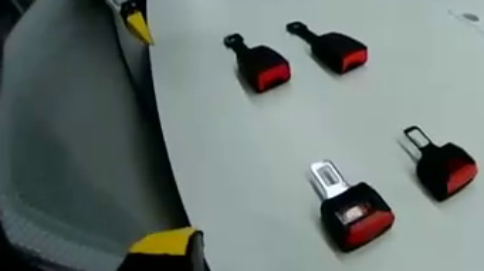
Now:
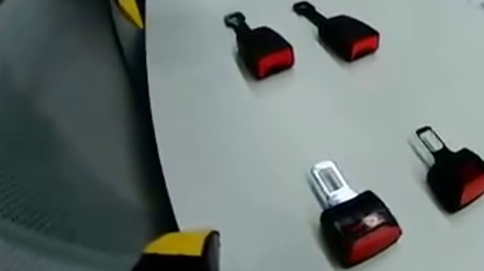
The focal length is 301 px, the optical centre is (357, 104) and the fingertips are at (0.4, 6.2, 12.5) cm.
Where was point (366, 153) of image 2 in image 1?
[360, 152]
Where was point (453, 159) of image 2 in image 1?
[439, 153]
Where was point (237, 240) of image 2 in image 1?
[242, 234]
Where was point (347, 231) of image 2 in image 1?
[345, 219]
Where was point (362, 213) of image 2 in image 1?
[358, 202]
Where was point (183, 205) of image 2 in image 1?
[193, 203]
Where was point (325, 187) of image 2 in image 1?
[324, 183]
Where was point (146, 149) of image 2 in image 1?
[156, 157]
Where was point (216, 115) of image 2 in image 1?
[221, 125]
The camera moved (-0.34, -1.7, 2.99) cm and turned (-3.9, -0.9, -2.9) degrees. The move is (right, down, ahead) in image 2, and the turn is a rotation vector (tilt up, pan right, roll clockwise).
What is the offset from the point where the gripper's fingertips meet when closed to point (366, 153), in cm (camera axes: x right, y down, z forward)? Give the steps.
In image 1: (360, 152)
Lens distortion: small
Without the rotation = (360, 152) rotated by (3.9, 0.9, 2.9) degrees = (363, 131)
Disparity in y = 131 - 153 = -22 px
Pixels from centre = 131 - 104 = 27 px
Depth = (focal length * move down - pixels from centre * move ahead) / disparity = (301 * (-1.7) - 27 * 2.99) / (-22) = (-511.7 - 80.73) / (-22) = -592.43 / (-22) = 26.9 cm
Right of the camera = (x - centre x) * depth / focal length = (366 - 357) * 26.9 / 301 = 0.8 cm
Down from the camera = (y - centre y) * depth / focal length = (153 - 104) * 26.9 / 301 = 4.4 cm
Offset = (right, down, depth) - fingertips = (0.8, 4.4, 26.9) - (0.4, 6.2, 12.5) = (0.4, -1.8, 14.4) cm
Between the fingers? no
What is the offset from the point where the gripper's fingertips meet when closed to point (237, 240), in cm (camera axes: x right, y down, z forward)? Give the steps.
In image 1: (242, 234)
Lens distortion: too large to triangulate
Estimated depth: about 20.2 cm
Right of the camera: about -9.2 cm
Down from the camera: about 10.5 cm
Offset = (right, down, depth) - fingertips = (-9.2, 10.5, 20.2) - (0.4, 6.2, 12.5) = (-9.6, 4.3, 7.7) cm
Between the fingers? no
